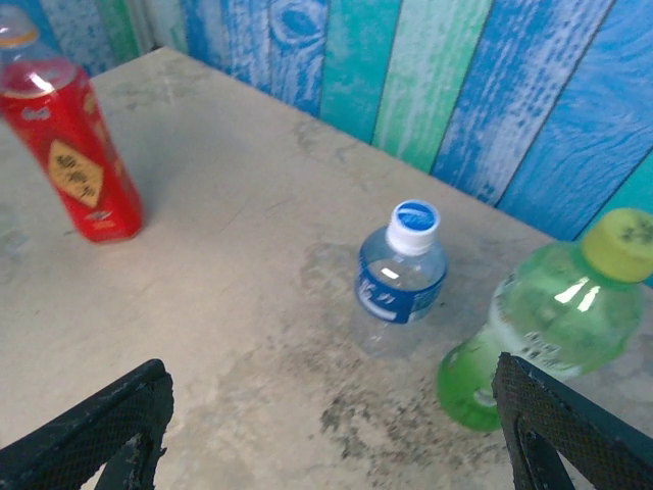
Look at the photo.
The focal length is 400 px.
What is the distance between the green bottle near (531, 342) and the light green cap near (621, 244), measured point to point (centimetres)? 6.9 cm.
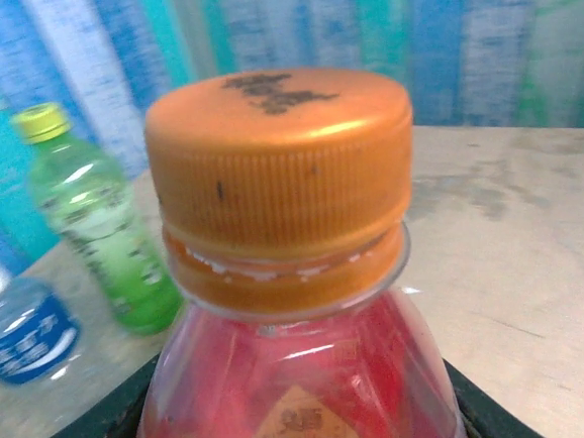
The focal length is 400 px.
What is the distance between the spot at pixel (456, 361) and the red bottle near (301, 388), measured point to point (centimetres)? 30.4 cm.
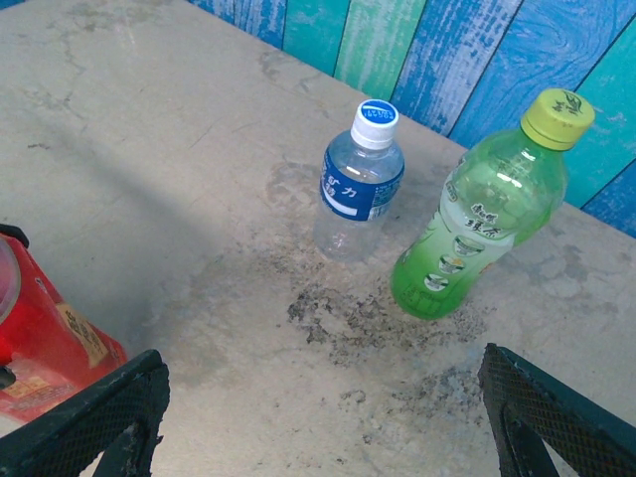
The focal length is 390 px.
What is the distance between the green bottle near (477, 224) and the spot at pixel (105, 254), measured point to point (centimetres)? 31.6 cm.
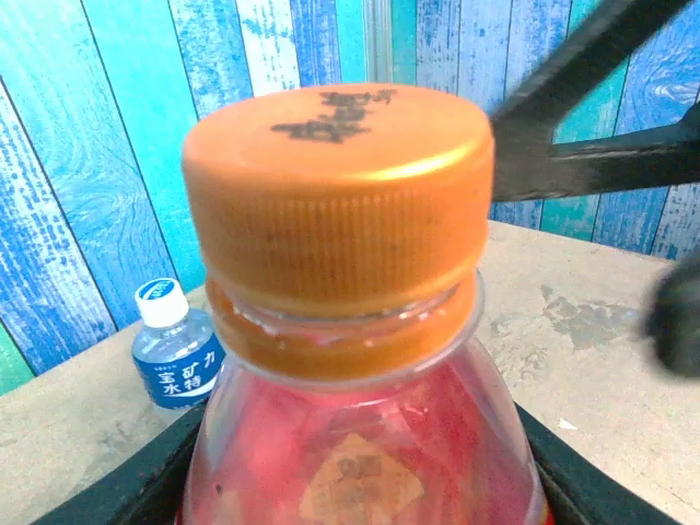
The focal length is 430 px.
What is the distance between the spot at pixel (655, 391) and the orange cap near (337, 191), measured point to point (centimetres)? 45.7 cm.
